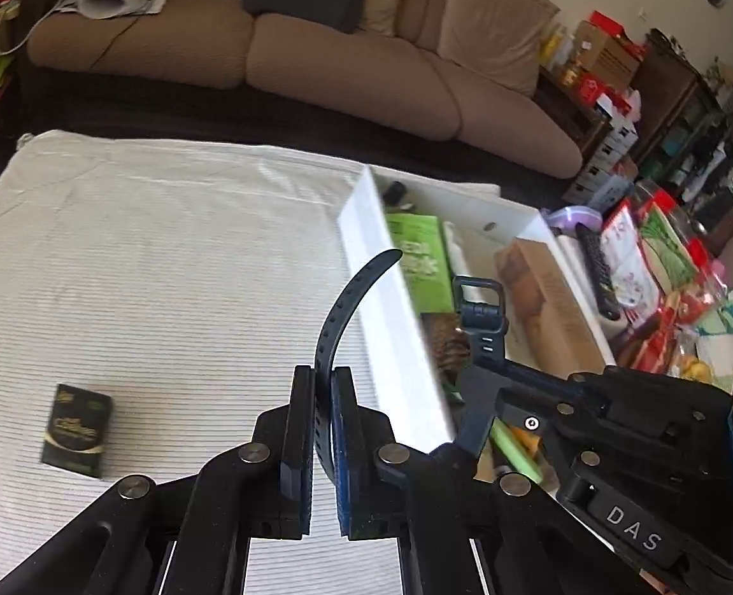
Estimate the distance from the camera to the spot at pixel column 9, row 151.
Answer:
75.2 cm
So how far away from us is the spot at pixel column 260, row 410 in this picture?
Answer:
34.2 cm
How far would I have to move to get from the spot at pixel column 298, row 6 to the spot at pixel column 537, row 326 in a straight line?
Answer:
114.2 cm
